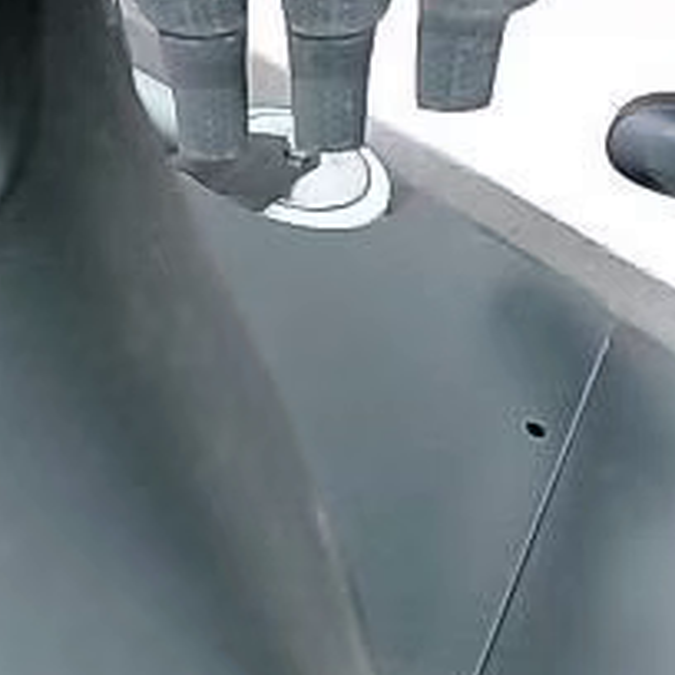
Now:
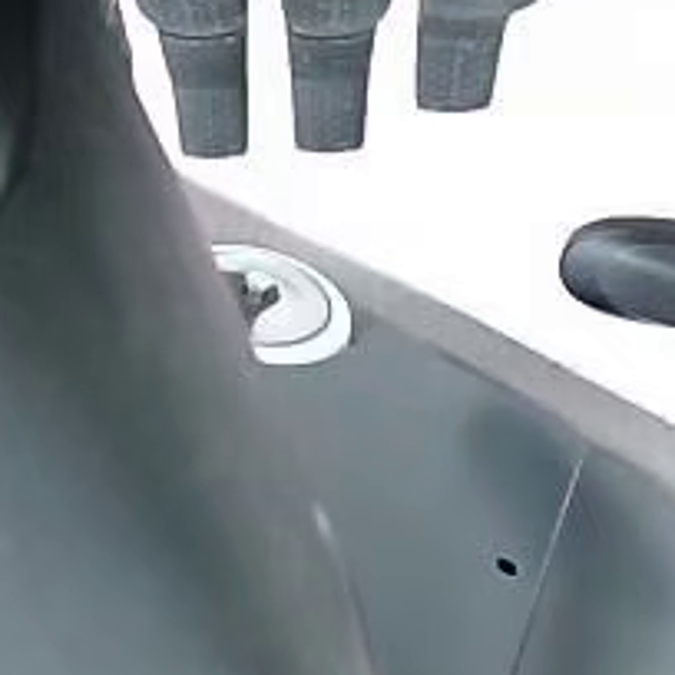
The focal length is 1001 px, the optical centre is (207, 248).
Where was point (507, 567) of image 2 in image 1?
[535, 429]
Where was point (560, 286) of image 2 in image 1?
[606, 161]
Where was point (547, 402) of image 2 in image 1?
[579, 276]
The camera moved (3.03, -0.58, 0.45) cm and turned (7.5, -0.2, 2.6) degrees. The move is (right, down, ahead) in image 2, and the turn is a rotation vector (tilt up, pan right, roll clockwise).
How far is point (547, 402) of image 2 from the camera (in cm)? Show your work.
Match in image 1: (579, 276)
Lens distortion: small
Without the rotation = (579, 276) rotated by (-7.5, 0.2, -2.6) degrees = (591, 391)
Disparity in x = 591 - 547 = 44 px
Pixels from centre = 591 - 207 = 384 px
Depth = (focal length * move right - pixels from centre * move ahead) / disparity = (1001 * 3.03 - 384 * 0.45) / 44 = (3033.03 - 172.8) / 44 = 2860.23 / 44 = 65.0 cm
